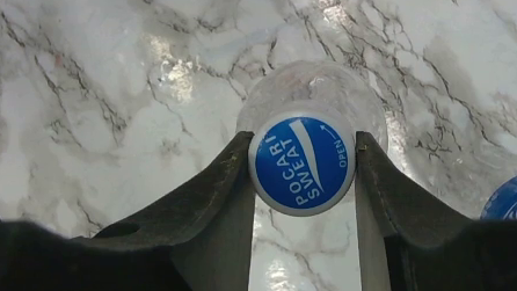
Q: To get to the cap at (303, 158), what vertical direction in the photo does the bottle at (305, 111) need to move in?
A: down
Q: From this view, does the cap at (303, 158) appear wider than 0.4 in? (yes/no)
A: yes
